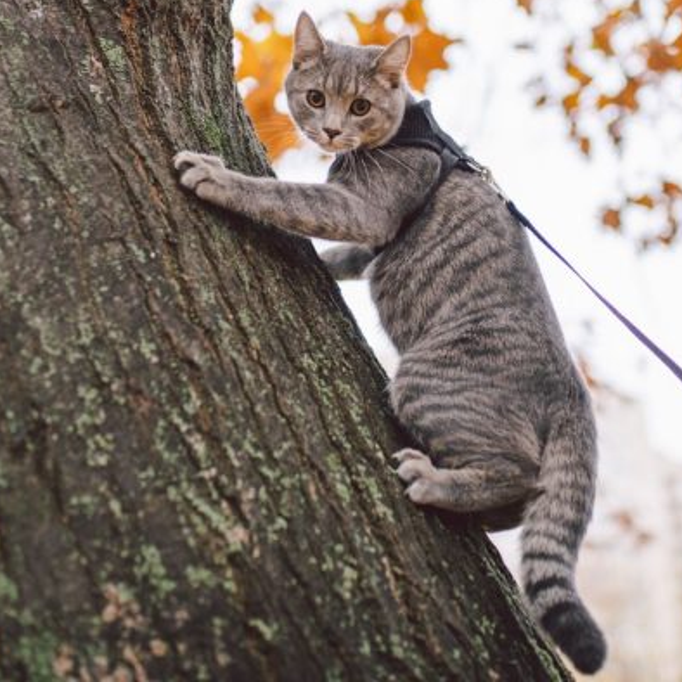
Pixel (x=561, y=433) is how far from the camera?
744 mm
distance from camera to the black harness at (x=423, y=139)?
880 mm
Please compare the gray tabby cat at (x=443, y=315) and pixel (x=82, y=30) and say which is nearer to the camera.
pixel (x=82, y=30)
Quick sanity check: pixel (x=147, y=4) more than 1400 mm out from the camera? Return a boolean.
false
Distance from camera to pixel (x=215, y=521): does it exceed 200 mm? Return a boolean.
true
